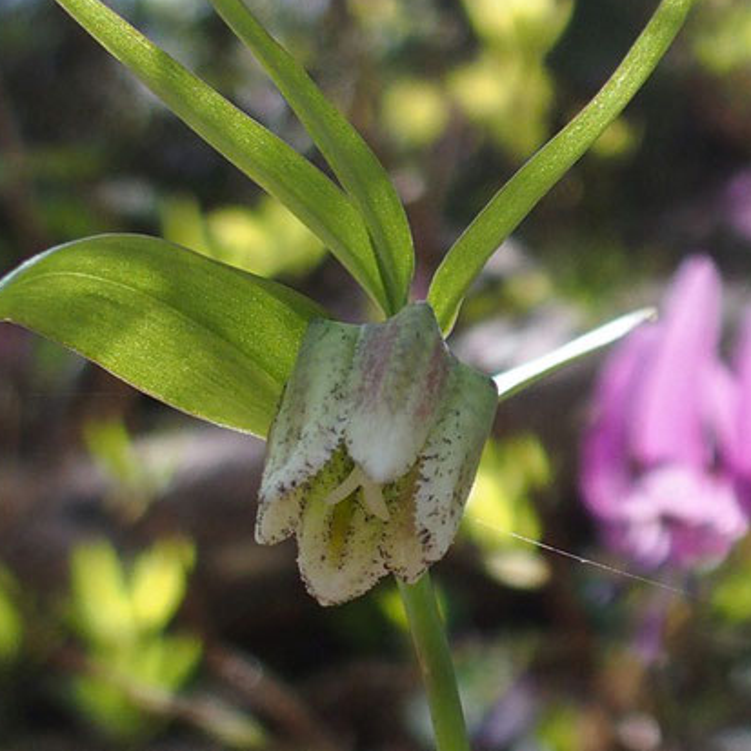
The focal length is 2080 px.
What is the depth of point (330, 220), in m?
0.181
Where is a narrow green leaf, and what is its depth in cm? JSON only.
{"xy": [213, 119], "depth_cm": 17.3}
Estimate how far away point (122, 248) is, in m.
0.175
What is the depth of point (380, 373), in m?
0.170
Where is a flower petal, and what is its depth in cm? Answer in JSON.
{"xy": [306, 426], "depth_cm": 16.9}
